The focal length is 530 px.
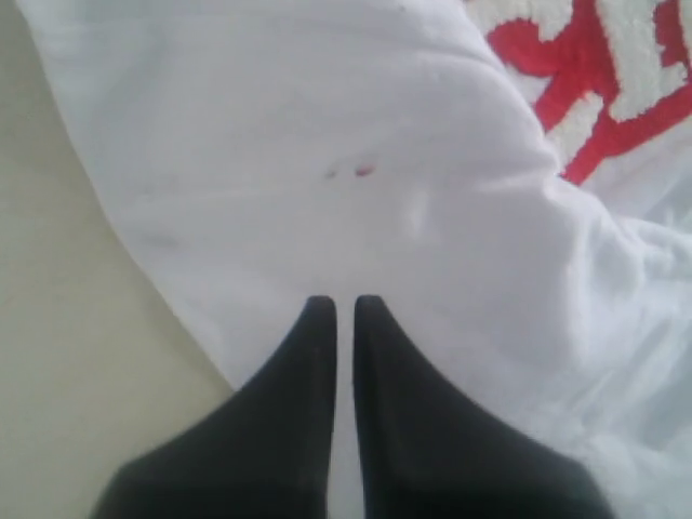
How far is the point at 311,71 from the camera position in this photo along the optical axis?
16.2 centimetres

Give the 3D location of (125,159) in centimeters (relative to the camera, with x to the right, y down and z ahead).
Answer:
(-6.4, -2.2, 15.7)

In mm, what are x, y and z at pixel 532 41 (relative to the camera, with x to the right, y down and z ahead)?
(61, -63, 174)

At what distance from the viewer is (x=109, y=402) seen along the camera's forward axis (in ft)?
0.566

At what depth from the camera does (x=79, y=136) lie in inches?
6.02

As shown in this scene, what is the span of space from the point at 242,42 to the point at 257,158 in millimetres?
34

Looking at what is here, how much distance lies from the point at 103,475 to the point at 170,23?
145 mm

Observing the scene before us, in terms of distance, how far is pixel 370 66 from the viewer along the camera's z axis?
0.164 m

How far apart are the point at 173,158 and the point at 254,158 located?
24 millimetres

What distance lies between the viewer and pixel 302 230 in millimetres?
176

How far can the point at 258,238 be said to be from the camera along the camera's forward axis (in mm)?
173

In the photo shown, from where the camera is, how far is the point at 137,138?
15.6 cm

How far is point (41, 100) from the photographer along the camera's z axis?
0.488 ft

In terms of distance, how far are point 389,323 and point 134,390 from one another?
0.104m

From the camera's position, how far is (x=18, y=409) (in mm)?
167

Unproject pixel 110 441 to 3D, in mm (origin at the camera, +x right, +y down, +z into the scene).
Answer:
(-76, 67, 176)

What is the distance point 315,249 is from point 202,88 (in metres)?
0.061

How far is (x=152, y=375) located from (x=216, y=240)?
4.9cm
